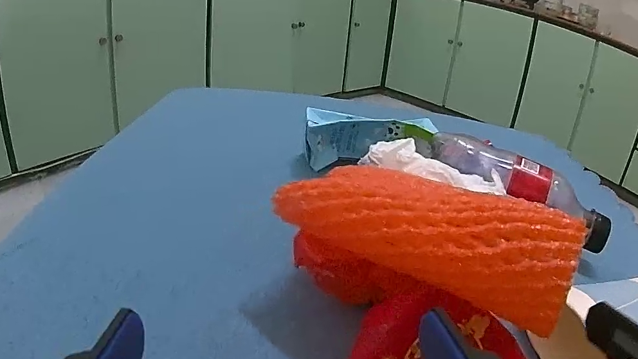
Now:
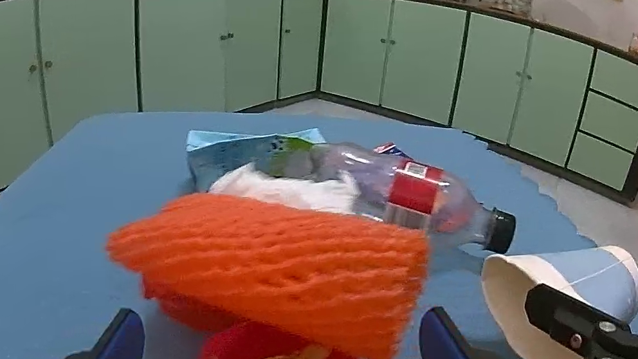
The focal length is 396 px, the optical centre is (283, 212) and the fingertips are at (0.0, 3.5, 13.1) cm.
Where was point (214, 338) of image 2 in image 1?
[385, 306]
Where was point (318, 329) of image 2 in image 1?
[500, 293]
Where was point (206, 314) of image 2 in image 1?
[361, 284]
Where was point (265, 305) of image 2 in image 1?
[452, 266]
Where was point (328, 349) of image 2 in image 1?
[490, 320]
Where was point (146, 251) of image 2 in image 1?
[323, 206]
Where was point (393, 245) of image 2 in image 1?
[570, 223]
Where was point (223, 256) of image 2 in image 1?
[413, 216]
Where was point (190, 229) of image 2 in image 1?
[373, 190]
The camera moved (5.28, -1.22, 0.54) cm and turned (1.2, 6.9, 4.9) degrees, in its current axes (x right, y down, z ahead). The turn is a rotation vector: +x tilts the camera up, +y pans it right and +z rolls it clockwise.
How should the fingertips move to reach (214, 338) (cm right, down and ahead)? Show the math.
Match in image 1: (385, 306)
Lens distortion: small
Corrected for the turn = (385, 306) rotated by (-1.2, -6.9, -4.9) degrees = (344, 306)
Parallax in x = 344 - 214 = 130 px
Pixels from centre = 344 - 283 = 61 px
Depth = (focal length · move right - pixels from centre · move ahead) / parallax = (396 · 5.28 - 61 · 0.54) / 130 = (2090.88 - 32.94) / 130 = 2057.94 / 130 = 15.8 cm
Right of the camera ≈ -2.9 cm
Down from the camera ≈ 5.3 cm
From the fingertips = (right, down, depth) - fingertips = (-2.9, 5.3, 15.8) - (0.0, 3.5, 13.1) = (-2.9, 1.8, 2.7) cm
Between the fingers? no
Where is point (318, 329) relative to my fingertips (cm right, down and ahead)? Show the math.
Match in image 1: (500, 293)
Lens distortion: too large to triangulate
Estimated depth ≈ 12.5 cm
Right of the camera = (x - centre x) · depth / focal length = (318 - 283) · 12.5 / 396 = 1.1 cm
Down from the camera = (y - centre y) · depth / focal length = (329 - 212) · 12.5 / 396 = 3.7 cm
From the fingertips = (right, down, depth) - fingertips = (1.1, 3.7, 12.5) - (0.0, 3.5, 13.1) = (1.1, 0.2, -0.6) cm
Between the fingers? yes
